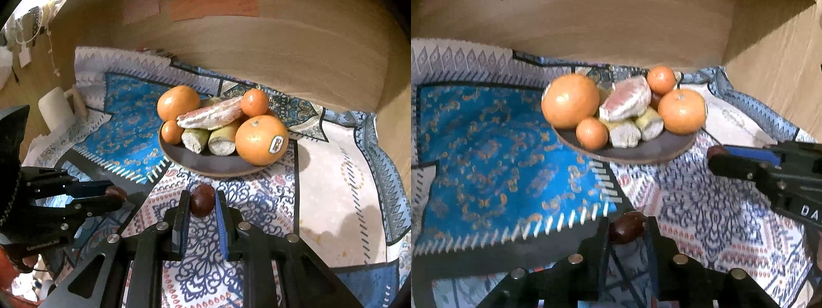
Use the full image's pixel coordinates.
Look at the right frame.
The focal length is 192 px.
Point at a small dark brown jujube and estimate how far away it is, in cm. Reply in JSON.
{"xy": [627, 229], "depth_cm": 11.7}
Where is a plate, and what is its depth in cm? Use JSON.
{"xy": [638, 155], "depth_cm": 20.2}
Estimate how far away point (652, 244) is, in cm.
9.0
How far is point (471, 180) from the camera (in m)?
0.16
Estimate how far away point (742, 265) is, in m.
0.13
